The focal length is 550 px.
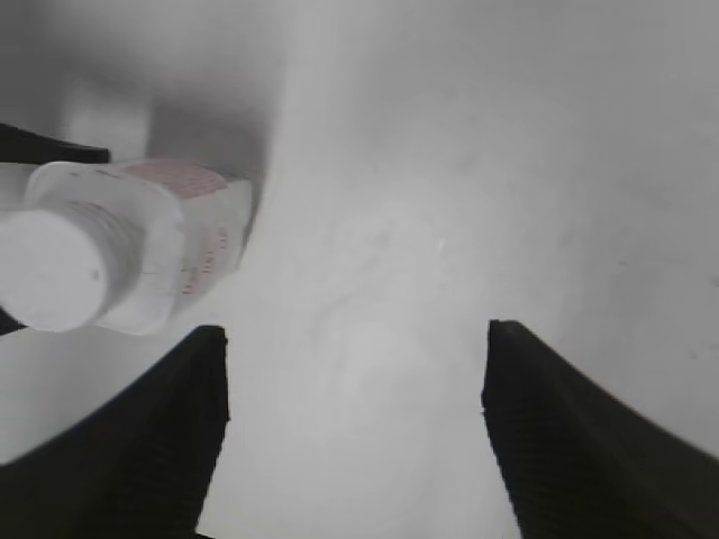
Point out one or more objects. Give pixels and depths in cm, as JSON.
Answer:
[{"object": "cap", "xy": [51, 266], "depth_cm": 16.5}, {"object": "bottle", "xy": [170, 264], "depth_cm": 19.3}]

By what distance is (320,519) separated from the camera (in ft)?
1.06

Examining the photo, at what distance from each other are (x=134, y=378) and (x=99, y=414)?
25.7cm

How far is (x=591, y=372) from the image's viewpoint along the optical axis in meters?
0.27

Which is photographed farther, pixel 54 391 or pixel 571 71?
pixel 54 391

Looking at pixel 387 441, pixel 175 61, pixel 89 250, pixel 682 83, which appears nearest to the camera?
pixel 89 250

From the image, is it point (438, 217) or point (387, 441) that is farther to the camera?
point (387, 441)

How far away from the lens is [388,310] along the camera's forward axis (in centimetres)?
28.2

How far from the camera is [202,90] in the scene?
0.27 metres

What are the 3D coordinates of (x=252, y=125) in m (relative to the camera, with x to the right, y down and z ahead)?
(-0.054, -0.060, 0.269)

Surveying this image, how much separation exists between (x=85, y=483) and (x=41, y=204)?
128mm

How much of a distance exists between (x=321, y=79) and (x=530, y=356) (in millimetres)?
193

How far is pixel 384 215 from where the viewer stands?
0.27 metres

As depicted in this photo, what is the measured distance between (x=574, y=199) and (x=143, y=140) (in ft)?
0.69

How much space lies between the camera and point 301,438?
310 mm

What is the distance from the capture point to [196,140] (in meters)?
0.28

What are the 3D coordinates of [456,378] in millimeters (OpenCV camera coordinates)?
(49, 67, 285)

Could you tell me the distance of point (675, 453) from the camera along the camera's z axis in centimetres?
7.2
